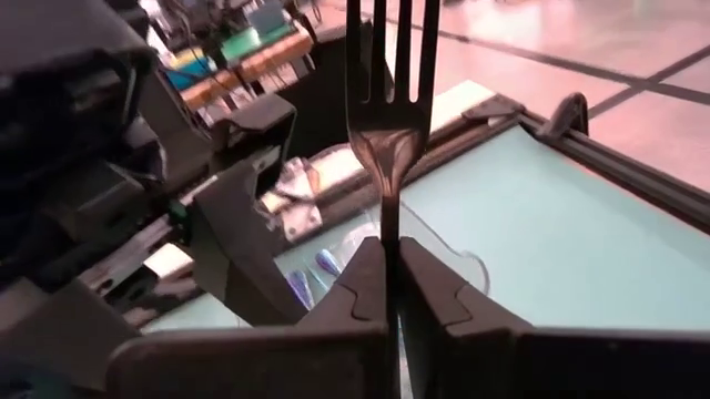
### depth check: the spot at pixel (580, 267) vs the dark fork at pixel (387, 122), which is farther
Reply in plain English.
The spot at pixel (580, 267) is further.

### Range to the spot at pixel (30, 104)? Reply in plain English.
Looks like 7.8 cm.

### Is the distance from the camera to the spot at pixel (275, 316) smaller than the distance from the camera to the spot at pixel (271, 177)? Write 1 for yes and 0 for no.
1

